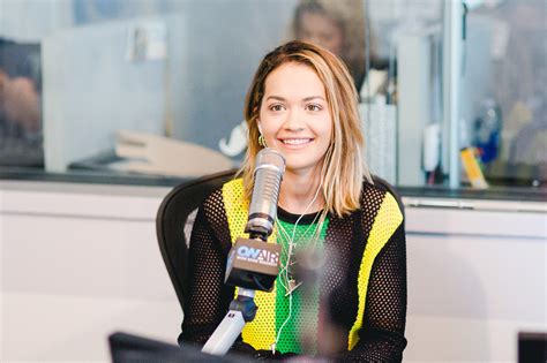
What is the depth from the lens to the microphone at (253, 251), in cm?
175.0
